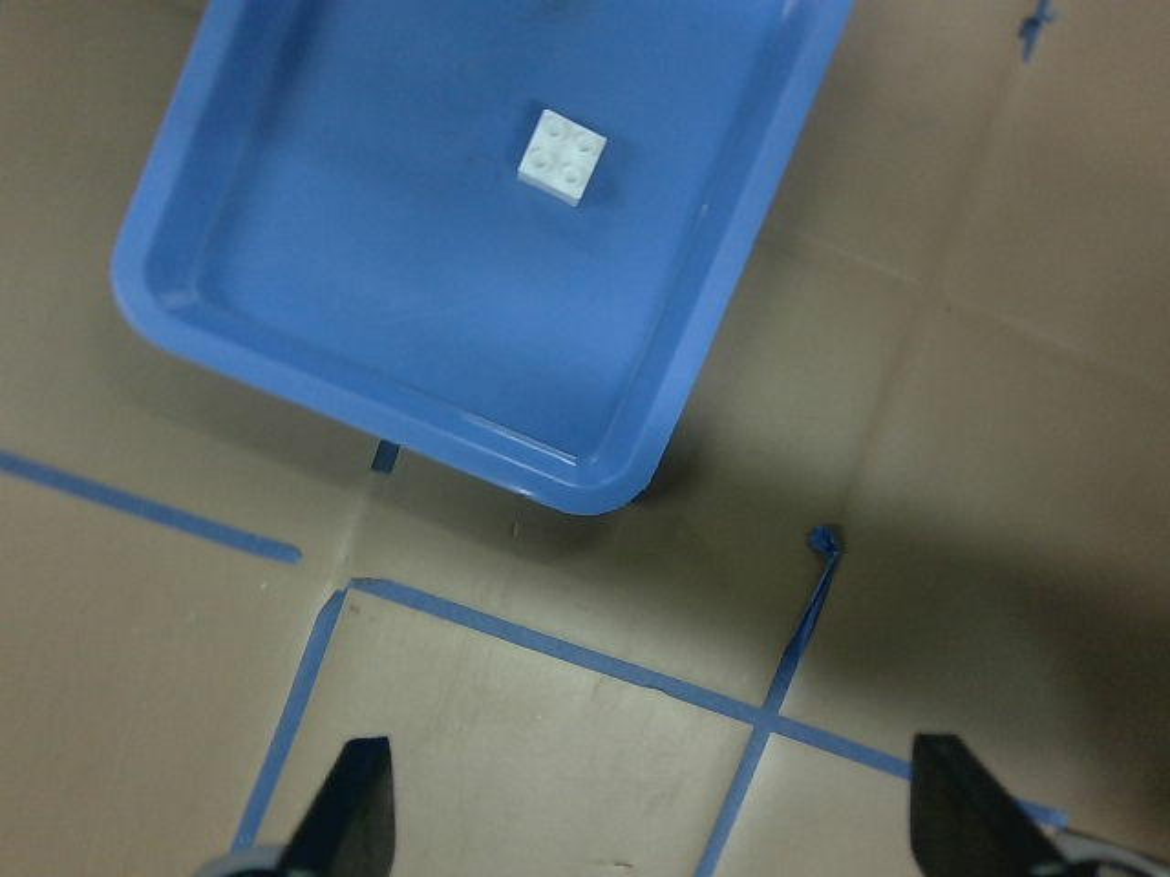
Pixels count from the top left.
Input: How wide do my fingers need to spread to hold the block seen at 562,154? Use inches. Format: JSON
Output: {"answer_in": 1.3}
